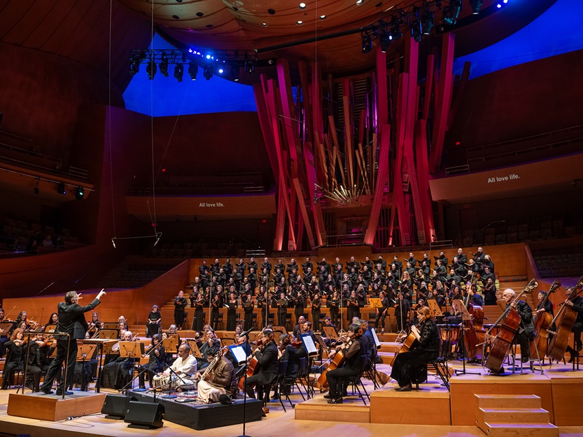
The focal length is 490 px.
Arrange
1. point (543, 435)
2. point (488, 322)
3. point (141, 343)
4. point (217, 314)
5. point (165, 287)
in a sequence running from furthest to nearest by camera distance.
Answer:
point (165, 287)
point (217, 314)
point (488, 322)
point (141, 343)
point (543, 435)

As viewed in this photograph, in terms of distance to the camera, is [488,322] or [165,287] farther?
[165,287]

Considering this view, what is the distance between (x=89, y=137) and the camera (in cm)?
1931

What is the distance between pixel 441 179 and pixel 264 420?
13.3 m

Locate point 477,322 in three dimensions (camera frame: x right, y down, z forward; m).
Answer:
(2.71, 1.51, 7.18)

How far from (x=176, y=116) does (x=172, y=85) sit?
234 centimetres

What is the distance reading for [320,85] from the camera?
18858 millimetres

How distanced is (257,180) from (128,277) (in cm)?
675

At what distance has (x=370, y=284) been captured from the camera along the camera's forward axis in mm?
13686

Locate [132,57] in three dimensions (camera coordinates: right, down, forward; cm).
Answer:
(-535, -541, 1635)

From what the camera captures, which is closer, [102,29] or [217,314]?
[217,314]

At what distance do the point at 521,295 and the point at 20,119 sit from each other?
17679mm

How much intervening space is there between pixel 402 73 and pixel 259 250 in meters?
8.76

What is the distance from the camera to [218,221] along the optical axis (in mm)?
21947

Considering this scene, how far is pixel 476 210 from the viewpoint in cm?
1873

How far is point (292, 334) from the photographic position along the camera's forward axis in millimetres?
9112

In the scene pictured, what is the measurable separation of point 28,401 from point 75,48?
1597 cm

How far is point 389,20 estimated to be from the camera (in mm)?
15809

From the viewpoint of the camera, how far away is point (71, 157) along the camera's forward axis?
19.4 m

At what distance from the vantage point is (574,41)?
1786cm

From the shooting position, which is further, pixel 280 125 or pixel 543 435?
pixel 280 125

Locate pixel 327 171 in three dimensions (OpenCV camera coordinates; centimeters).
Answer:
(135, -178, 1847)

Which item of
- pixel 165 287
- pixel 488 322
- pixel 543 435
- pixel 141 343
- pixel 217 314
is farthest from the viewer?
pixel 165 287
